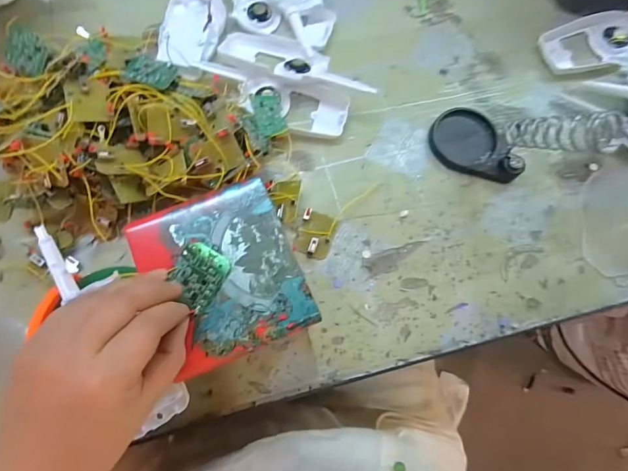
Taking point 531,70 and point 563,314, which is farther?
point 531,70

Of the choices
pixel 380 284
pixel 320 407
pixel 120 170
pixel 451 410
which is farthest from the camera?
pixel 451 410

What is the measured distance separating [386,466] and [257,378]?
136 millimetres

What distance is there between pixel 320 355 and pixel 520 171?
0.258 m

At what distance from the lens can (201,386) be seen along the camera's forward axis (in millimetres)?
321

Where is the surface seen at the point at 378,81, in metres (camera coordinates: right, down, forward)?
(0.068, -0.168, 0.425)

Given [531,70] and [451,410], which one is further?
[451,410]

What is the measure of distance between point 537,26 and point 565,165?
167 mm

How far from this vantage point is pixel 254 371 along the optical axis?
33.0 centimetres

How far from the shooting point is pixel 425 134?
409mm

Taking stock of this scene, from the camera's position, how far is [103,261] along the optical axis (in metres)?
0.346

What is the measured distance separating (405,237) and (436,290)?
0.185 ft

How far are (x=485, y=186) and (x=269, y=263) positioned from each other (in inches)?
10.00

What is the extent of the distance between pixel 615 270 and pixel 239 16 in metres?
0.457

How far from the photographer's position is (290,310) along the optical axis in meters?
0.257

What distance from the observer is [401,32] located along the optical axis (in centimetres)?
44.8

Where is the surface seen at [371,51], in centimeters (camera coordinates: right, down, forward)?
(6.3, -20.8, 44.0)

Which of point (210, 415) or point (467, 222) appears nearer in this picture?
point (210, 415)

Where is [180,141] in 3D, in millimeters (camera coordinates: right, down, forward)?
(-120, -83, 329)

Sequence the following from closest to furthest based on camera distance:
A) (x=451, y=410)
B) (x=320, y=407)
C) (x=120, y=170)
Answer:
(x=120, y=170) → (x=320, y=407) → (x=451, y=410)

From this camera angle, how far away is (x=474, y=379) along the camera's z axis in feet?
3.355

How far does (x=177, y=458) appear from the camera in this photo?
14.96 inches

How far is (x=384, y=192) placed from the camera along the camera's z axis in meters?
0.390
